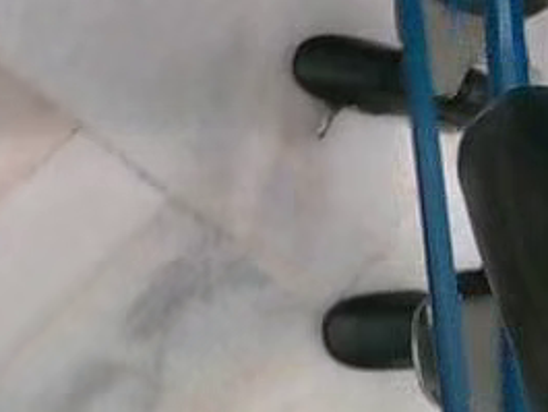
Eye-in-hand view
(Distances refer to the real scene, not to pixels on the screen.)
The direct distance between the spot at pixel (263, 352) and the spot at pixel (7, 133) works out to 12.3in.
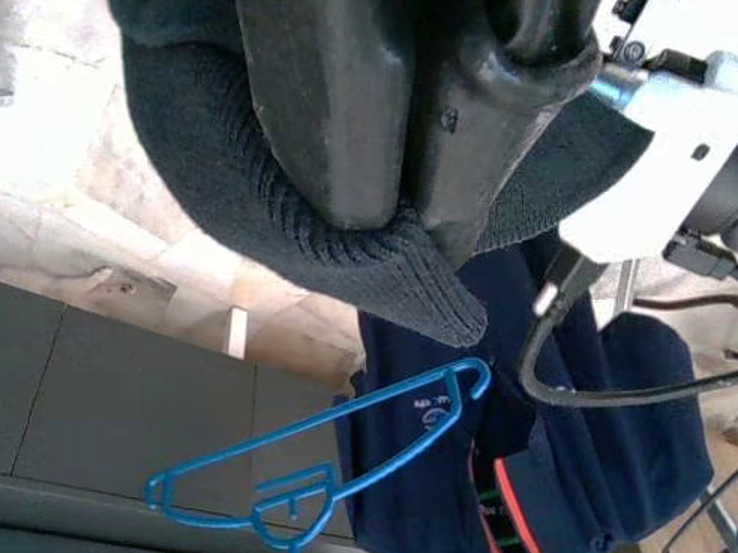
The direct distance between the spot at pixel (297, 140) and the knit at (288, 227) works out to 0.6in.
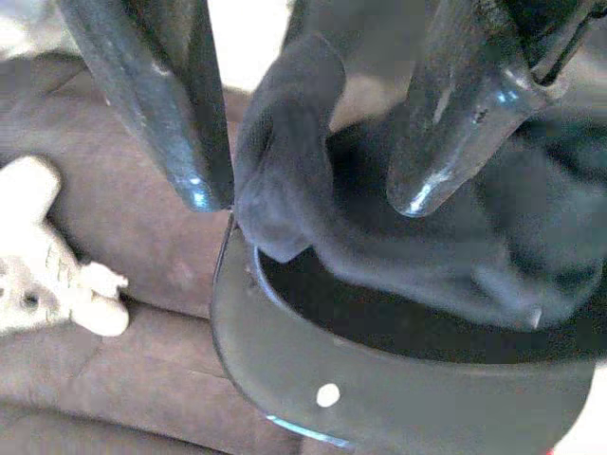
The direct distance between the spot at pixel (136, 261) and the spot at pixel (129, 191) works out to 5.5in.
